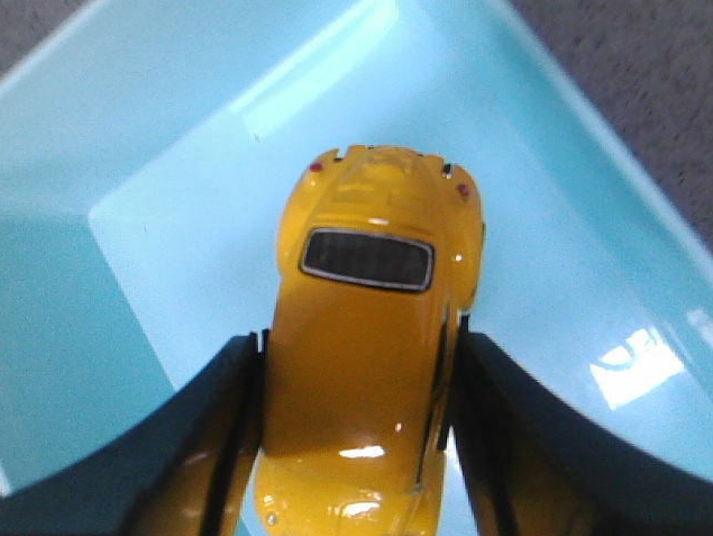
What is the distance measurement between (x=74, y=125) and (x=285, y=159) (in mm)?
95

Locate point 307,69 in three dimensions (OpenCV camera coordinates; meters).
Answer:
(-0.025, -0.100, 0.272)

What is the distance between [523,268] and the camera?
24.4 cm

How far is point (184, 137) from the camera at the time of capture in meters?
0.29

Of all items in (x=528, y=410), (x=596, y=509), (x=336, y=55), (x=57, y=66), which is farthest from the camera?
(x=336, y=55)

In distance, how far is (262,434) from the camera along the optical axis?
0.12 m

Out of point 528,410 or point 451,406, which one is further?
point 451,406

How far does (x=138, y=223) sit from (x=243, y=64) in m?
0.11

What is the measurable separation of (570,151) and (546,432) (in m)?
0.18

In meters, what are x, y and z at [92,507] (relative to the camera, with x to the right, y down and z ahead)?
(-0.029, 0.026, 0.062)

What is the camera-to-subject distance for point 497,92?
24.2cm

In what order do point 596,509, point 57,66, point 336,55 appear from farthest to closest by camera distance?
point 336,55
point 57,66
point 596,509

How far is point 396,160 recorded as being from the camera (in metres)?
0.12

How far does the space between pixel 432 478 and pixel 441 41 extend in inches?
7.97

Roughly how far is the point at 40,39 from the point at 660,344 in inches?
14.27

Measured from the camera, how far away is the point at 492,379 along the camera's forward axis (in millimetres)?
96

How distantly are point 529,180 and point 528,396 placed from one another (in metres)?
0.17

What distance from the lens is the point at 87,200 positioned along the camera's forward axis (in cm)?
29.4

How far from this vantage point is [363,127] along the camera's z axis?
264mm

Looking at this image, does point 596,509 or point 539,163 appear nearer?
point 596,509

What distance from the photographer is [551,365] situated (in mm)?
242

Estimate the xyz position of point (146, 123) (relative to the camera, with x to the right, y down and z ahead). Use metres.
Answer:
(-0.098, -0.068, 0.257)
